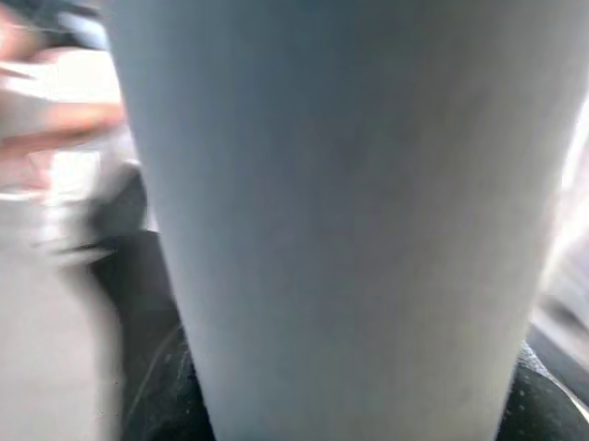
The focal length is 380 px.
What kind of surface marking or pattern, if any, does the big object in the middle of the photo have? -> Plain, with no clear pattern
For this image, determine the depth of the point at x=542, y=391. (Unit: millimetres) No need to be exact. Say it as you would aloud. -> sixty-two millimetres
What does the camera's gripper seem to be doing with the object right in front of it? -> Holding or grasping it
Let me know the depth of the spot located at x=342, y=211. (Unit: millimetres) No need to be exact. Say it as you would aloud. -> forty-four millimetres
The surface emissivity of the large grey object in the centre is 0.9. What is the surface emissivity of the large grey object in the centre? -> Its surface emissivity is 0.9.
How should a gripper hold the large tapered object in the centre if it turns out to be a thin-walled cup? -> Grip it gently around the sides so the wall isn't crushed.
